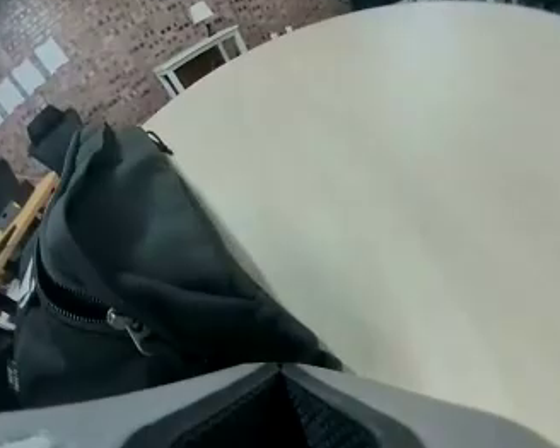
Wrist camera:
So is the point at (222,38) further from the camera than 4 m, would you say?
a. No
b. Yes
a.
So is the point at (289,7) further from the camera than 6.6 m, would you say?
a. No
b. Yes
a.
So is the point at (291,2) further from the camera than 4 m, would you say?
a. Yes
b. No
b.
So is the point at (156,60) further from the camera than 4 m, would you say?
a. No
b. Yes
a.
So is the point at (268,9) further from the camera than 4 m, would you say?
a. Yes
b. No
b.
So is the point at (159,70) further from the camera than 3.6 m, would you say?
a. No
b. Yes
a.
